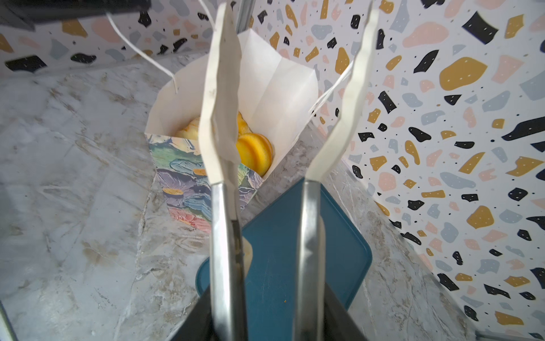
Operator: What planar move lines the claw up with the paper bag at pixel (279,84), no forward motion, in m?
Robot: You'd go 0.014 m right and 0.065 m up.
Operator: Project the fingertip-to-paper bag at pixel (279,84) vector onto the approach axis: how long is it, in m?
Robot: 0.266 m forward.
